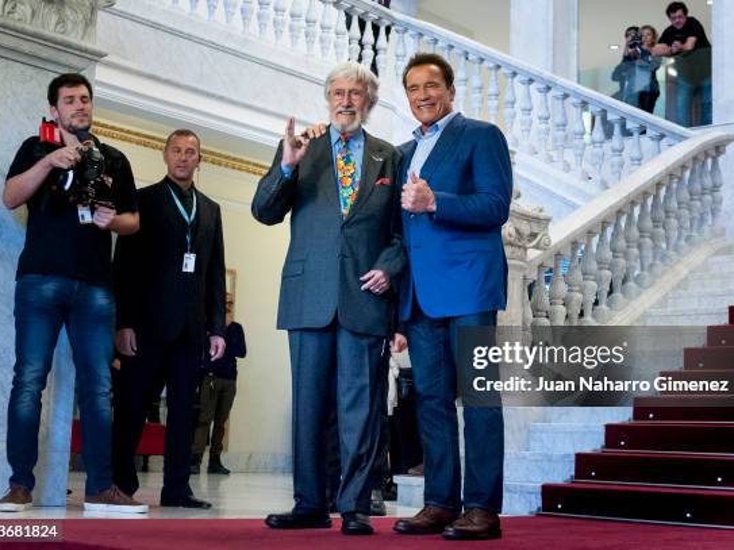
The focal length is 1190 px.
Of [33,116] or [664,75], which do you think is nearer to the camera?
[33,116]

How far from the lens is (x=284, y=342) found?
38.6ft

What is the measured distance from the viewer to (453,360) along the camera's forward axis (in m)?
3.59

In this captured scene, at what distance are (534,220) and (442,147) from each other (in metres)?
2.34

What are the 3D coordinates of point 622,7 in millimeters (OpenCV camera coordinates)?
(3439, -3603, 15972)

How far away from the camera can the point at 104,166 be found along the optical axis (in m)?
4.43

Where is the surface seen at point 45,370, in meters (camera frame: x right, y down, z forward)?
(-1.16, 0.34, 4.29)

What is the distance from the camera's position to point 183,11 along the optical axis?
27.8 feet

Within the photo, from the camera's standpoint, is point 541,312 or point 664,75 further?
point 664,75

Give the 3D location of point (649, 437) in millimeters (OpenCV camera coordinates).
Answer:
(1254, 720, 5265)

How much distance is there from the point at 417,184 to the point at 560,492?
6.43ft

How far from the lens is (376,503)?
4.80 m

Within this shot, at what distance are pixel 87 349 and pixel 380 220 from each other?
4.30ft

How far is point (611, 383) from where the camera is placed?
6.02 metres

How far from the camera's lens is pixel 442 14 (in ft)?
54.8

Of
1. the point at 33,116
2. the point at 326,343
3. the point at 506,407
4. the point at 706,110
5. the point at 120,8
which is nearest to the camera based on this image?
the point at 326,343

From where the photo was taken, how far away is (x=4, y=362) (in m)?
4.55

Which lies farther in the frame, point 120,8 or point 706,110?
point 706,110

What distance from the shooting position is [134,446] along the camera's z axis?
4.85m

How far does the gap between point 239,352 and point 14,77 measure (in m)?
5.59

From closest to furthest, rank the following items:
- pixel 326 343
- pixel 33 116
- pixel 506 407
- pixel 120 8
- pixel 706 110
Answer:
pixel 326 343
pixel 33 116
pixel 506 407
pixel 120 8
pixel 706 110

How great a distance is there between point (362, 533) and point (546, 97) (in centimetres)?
695

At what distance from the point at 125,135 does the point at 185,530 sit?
7.23 m
